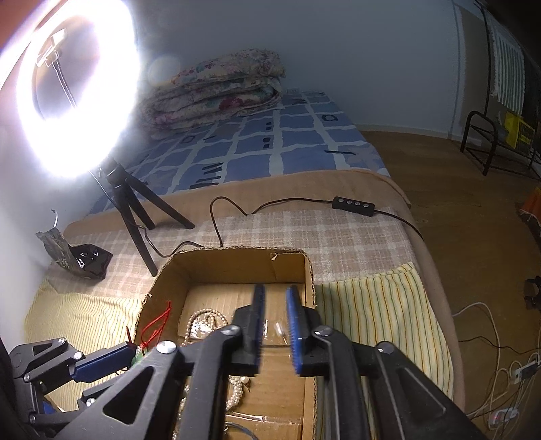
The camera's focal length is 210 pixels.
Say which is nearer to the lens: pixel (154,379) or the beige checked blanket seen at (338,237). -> pixel (154,379)
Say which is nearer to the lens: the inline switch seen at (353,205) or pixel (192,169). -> inline switch seen at (353,205)
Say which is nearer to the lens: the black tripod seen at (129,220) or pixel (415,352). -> pixel (415,352)
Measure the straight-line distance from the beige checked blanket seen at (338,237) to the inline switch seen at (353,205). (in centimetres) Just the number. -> 6.6
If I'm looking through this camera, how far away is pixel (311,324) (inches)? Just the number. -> 3.4
